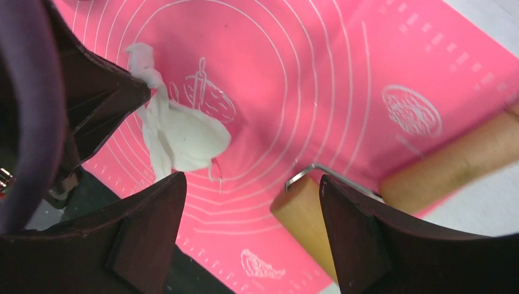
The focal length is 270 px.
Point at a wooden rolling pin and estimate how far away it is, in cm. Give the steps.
Position in the image: (483, 151)
Opposite edges: (447, 146), (468, 182)
Span in the image = √((468 − 447)² + (182 − 146)²) = 42 px
Real span ≈ 2.4 cm
Depth = focal length × real span / span in the image = 270 × 2.4 / 42 = 15.4 cm
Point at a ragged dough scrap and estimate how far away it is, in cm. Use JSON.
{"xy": [186, 136], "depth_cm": 22.7}
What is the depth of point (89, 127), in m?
0.16
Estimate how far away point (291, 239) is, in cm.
24.1
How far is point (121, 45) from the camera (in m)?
0.22
